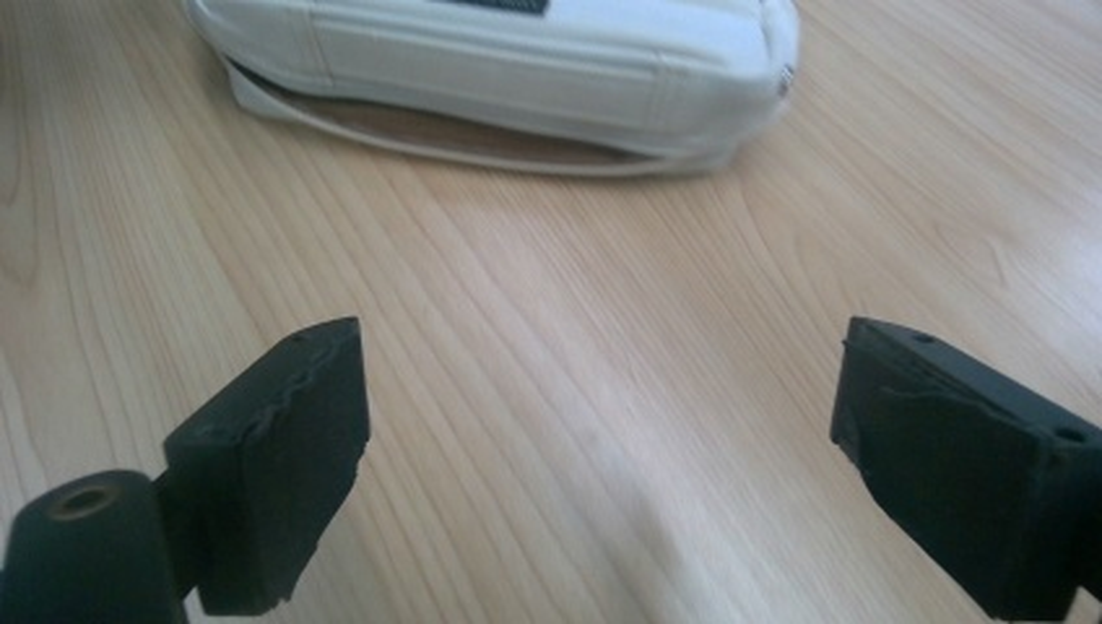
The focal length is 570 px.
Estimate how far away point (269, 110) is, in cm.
21.8
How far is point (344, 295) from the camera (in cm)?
18.9
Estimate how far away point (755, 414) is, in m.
0.17
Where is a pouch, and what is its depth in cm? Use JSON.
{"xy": [521, 61], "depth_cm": 18.2}
